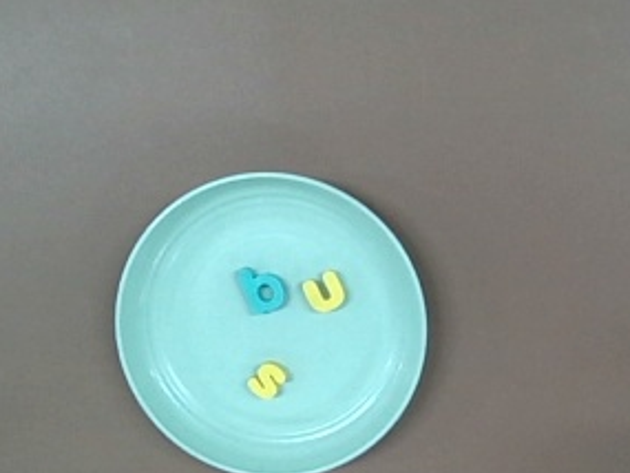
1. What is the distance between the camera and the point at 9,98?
Maybe 57.8 cm.
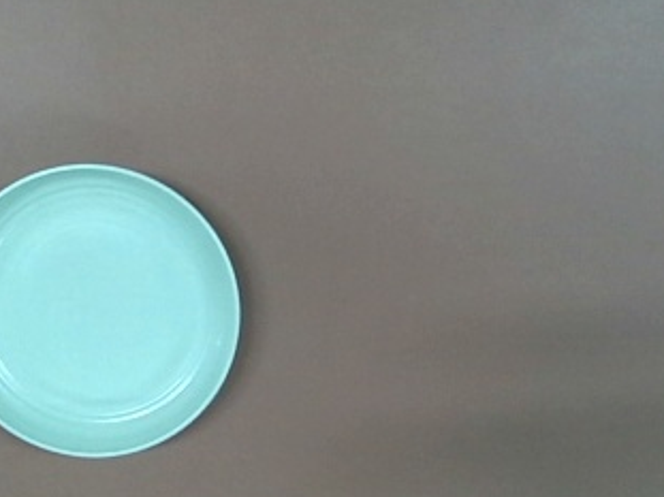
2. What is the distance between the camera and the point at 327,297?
Maybe 57.4 cm.
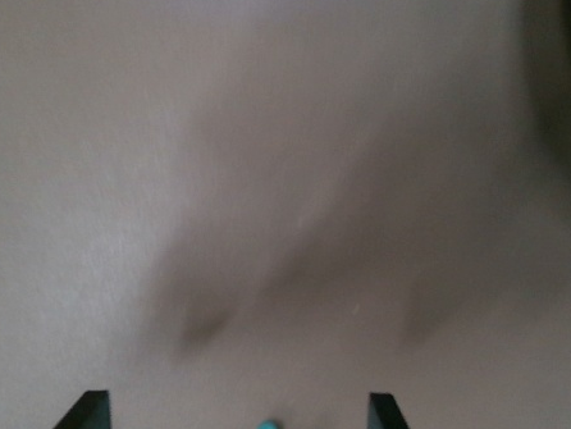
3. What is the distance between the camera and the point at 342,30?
Maybe 18.2 cm.
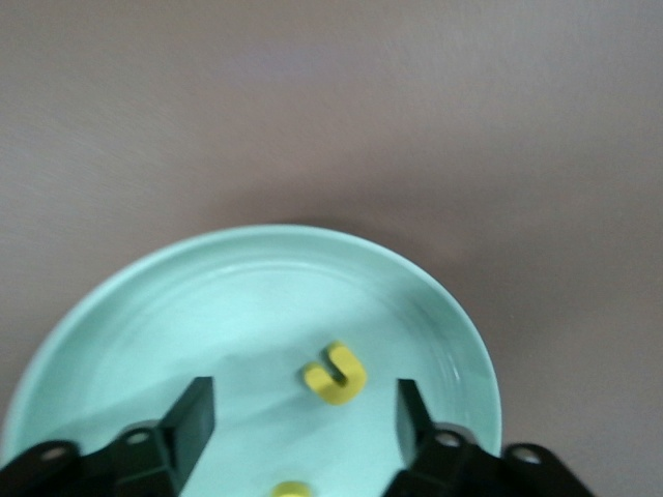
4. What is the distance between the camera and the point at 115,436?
Maybe 16.6 cm.
